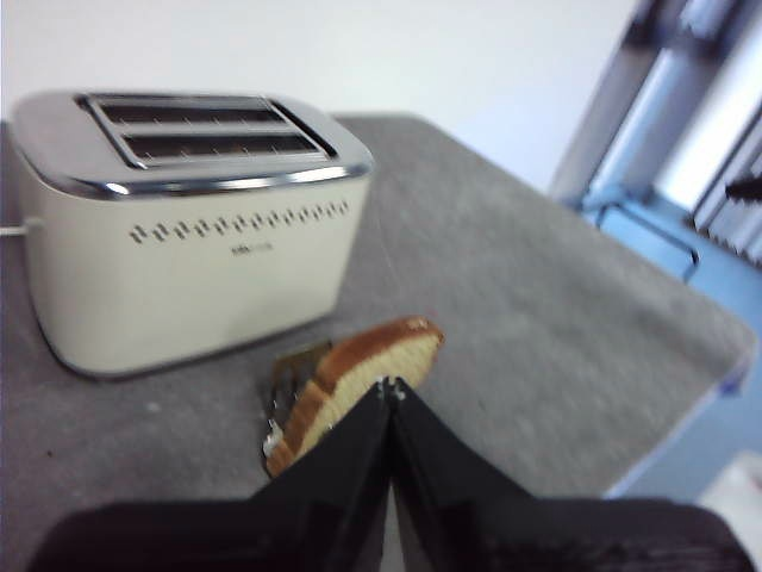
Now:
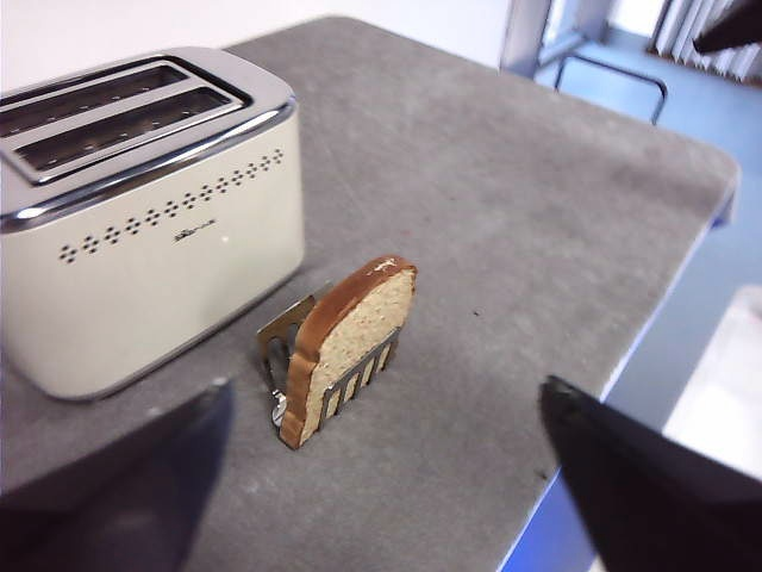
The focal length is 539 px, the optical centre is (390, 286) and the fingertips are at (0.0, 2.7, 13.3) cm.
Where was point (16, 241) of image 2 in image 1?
[98, 208]
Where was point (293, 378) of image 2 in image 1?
[301, 405]
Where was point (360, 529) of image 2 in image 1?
out of view
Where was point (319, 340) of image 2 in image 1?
[339, 372]
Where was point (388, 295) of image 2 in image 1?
[411, 353]
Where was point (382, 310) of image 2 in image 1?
[402, 366]
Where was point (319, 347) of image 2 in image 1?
[337, 379]
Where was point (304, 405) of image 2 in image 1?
[301, 436]
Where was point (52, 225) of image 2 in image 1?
[133, 205]
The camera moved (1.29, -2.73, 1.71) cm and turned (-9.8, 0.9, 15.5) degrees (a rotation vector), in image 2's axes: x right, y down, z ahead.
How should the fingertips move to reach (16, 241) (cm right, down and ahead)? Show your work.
Same point in image 1: (98, 208)
Lens distortion: small
Corrected for the turn = (98, 208) rotated by (9.8, -0.9, -15.5) degrees = (56, 197)
Disparity in y = 197 − 241 = -44 px
Pixels from centre = 197 − 286 = -89 px
Depth = (focal length × move down − pixels from centre × move ahead) / disparity = (539 × (-2.73) − (-89) × 1.71) / (-44) = (-1471.47 − (-152.19)) / (-44) = -1319.28 / (-44) = 30.0 cm
Right of the camera = (x − centre x) × depth / focal length = (16 − 390) × 30.0 / 539 = -20.8 cm
Down from the camera = (y − centre y) × depth / focal length = (241 − 286) × 30.0 / 539 = -2.5 cm
From the fingertips = (right, down, depth) − fingertips = (-20.8, -2.5, 30.0) − (0.0, 2.7, 13.3) = (-20.8, -5.2, 16.7) cm
Would closing now pinch that exact spot? no
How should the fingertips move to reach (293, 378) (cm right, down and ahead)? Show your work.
Same point in image 1: (301, 405)
Lens distortion: small
Corrected for the turn = (301, 405) rotated by (9.8, -0.9, -15.5) degrees = (317, 332)
Disparity in y = 332 − 378 = -46 px
Pixels from centre = 332 − 286 = 46 px
Depth = (focal length × move down − pixels from centre × move ahead) / disparity = (539 × (-2.73) − 46 × 1.71) / (-46) = (-1471.47 − 78.66) / (-46) = -1550.13 / (-46) = 33.7 cm
Right of the camera = (x − centre x) × depth / focal length = (293 − 390) × 33.7 / 539 = -6.1 cm
Down from the camera = (y − centre y) × depth / focal length = (378 − 286) × 33.7 / 539 = 5.8 cm
From the fingertips = (right, down, depth) − fingertips = (-6.1, 5.8, 33.7) − (0.0, 2.7, 13.3) = (-6.1, 3.1, 20.4) cm
Would closing now pinch that exact spot? no
